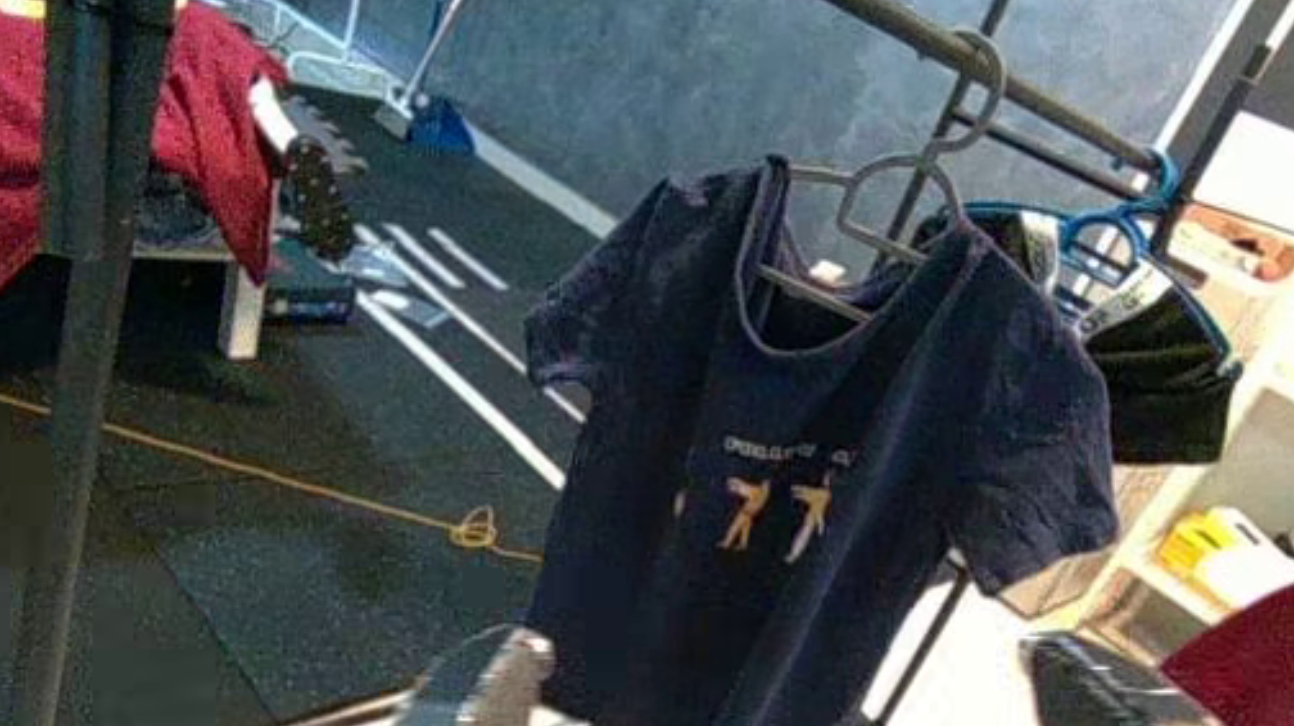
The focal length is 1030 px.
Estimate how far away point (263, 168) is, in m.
1.361
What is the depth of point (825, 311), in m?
0.746
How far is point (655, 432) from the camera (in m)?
0.783
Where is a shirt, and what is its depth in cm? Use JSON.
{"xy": [786, 460], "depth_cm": 77.2}
